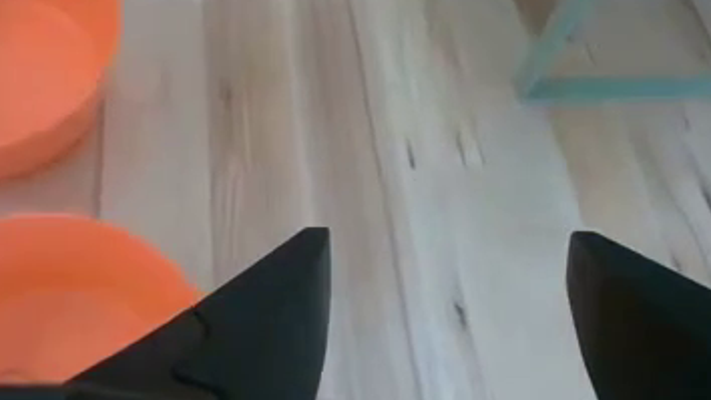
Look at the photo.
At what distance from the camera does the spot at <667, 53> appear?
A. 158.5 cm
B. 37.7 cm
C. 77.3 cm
B.
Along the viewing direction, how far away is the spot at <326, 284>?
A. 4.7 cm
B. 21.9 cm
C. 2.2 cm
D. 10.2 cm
D.
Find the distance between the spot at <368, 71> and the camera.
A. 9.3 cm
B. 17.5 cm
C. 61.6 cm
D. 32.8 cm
D.
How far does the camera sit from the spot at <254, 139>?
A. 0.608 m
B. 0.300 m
B.
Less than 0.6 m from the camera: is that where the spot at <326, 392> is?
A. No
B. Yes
B.
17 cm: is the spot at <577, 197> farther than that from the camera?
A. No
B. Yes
B.
